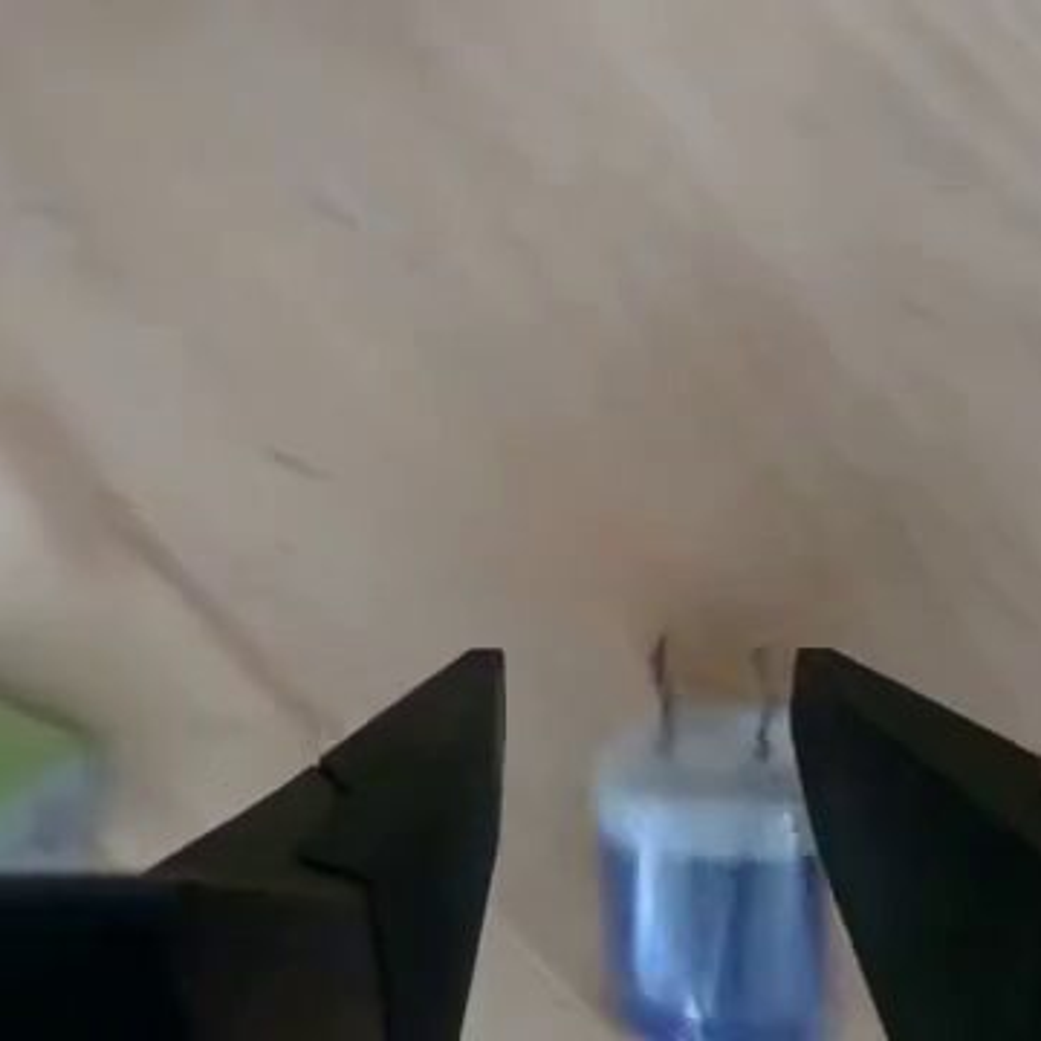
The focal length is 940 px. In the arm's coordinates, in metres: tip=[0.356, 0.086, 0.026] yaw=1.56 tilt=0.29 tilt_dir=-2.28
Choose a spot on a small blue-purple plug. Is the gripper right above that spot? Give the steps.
Small blue-purple plug: pixel (704, 866)
Going straight down, the gripper lands at: (670, 630)
Gap right in the image ≈ 0.007 m
Gap up in the image ≈ -0.024 m
Image right, in the arm's axes = (cos(yaw), sin(yaw)) = (cos(1.56), sin(1.56)) = (0.011, 1.000)
Image up, in the arm's axes = (-sin(yaw), cos(yaw)) = (-1.000, 0.011)
Move = gap right * image right + gap up * image up = 0.007 * (0.011, 1.000) + (-0.024) * (-1.000, 0.011) = (0.024, 0.007) m
Target = tip + move = (0.356, 0.086) + (0.024, 0.007) = (0.380, 0.093) m
Distance to move = sqrt(0.024^2 + 0.007^2) = 0.025 m
Lined up (within 0.02 m)? 0.025 >= 0.02, so no
